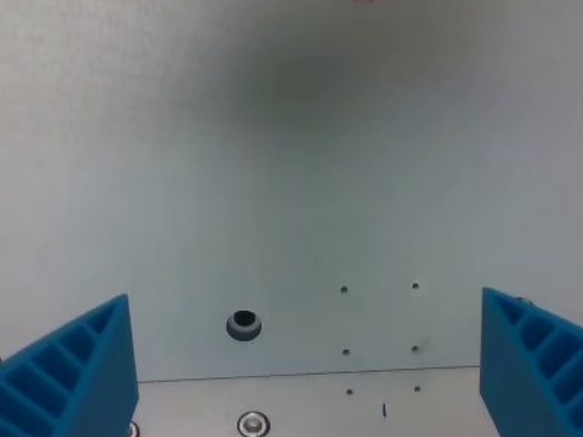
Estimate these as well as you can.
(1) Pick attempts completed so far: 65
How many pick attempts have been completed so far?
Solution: 65 pick attempts
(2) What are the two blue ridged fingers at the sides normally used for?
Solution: Gripping and holding objects
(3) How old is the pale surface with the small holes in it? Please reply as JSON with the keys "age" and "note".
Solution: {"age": null, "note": "The photo doesn't show how old the surface is."}
(4) Is the pale grey metal plate at column 308, row 140 farther from the camera than the spot at column 441, row 420, or is it the other way around?
Solution: That would be the spot at column 441, row 420.
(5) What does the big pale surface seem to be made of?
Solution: It seems to be made of smooth metal.
